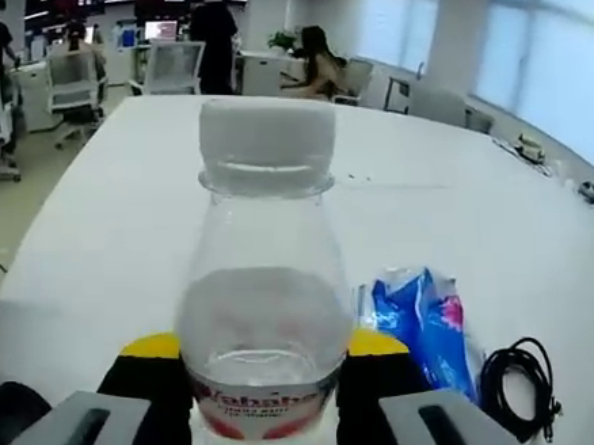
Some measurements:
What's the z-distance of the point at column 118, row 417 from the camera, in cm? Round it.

Approximately 5 centimeters

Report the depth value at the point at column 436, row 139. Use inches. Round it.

Approximately 35 inches

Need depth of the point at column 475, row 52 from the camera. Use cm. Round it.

Approximately 214 centimeters

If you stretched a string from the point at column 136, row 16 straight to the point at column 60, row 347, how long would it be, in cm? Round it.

Approximately 330 centimeters

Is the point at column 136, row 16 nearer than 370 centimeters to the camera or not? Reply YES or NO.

YES

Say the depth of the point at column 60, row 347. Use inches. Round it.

Approximately 6 inches

